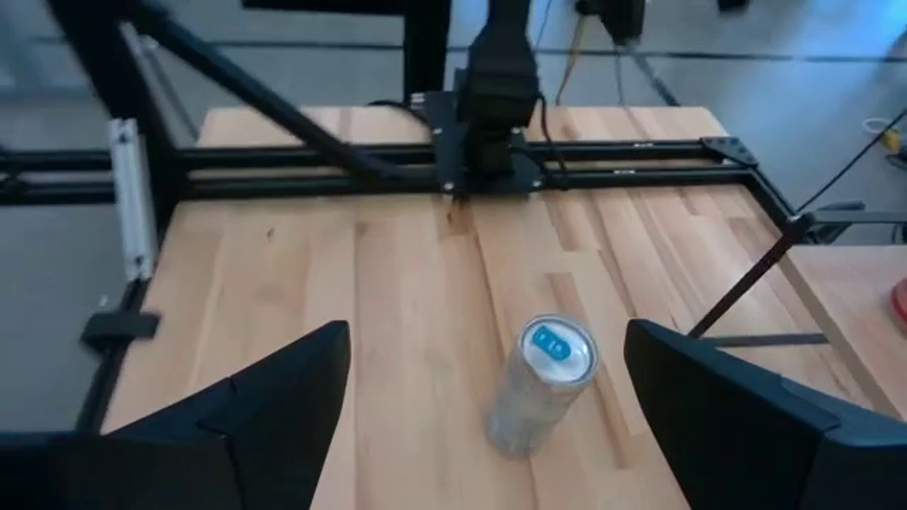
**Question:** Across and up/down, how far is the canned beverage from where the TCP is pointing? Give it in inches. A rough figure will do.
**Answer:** Right: 2 inches, down: 4 inches

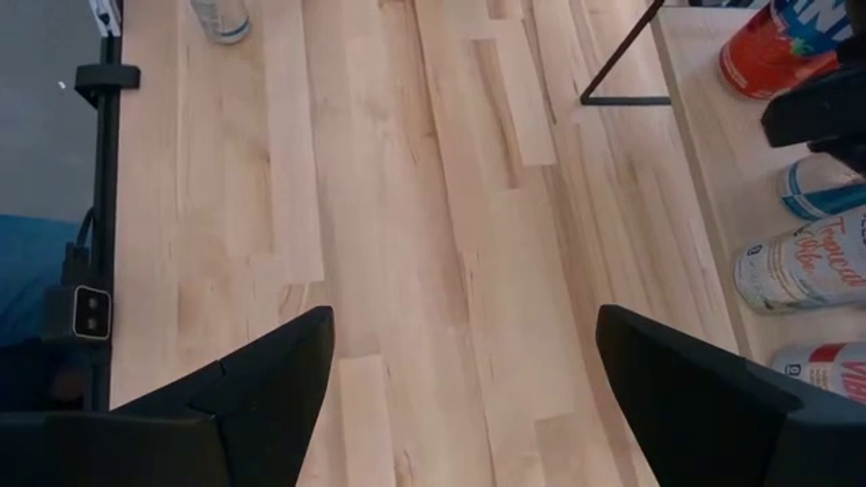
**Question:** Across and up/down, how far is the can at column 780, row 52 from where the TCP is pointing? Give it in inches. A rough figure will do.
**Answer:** Right: 10 inches, up: 3 inches

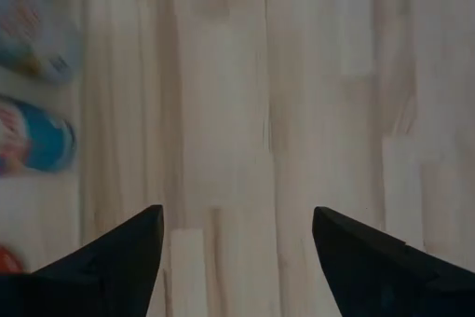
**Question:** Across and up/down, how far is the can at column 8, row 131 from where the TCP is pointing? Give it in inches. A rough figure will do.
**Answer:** Left: 6 inches, up: 0 inches

